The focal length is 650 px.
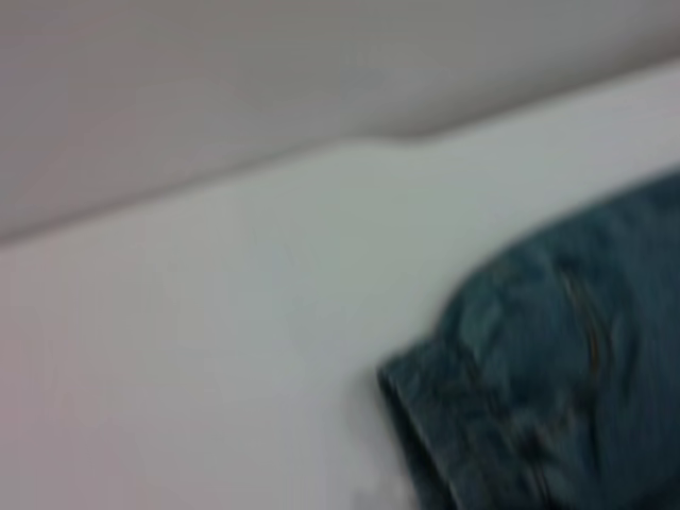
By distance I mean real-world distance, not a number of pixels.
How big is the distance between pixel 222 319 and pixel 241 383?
0.049 metres

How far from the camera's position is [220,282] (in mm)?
430

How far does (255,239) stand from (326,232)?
5.1 centimetres

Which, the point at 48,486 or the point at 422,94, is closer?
the point at 48,486

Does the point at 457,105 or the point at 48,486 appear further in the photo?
the point at 457,105

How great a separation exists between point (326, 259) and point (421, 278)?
64mm

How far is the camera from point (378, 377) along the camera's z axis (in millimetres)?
367

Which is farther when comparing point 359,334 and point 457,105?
point 457,105

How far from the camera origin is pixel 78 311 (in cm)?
44.9

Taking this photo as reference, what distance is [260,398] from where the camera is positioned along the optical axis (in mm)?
371

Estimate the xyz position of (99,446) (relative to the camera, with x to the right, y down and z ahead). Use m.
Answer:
(-0.137, 0.111, 0.383)

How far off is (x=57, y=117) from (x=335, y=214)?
0.626 feet

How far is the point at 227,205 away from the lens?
474 millimetres

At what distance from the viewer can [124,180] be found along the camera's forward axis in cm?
47.7

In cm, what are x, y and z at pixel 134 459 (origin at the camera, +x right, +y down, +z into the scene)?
(-11.3, 11.5, 37.3)

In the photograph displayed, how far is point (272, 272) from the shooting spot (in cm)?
42.6

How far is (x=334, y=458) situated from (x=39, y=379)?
0.207 metres

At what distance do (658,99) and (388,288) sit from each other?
251 mm

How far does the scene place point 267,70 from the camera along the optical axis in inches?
16.89

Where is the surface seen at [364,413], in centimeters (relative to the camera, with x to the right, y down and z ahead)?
(1.8, 8.5, 35.6)

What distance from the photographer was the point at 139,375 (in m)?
0.405
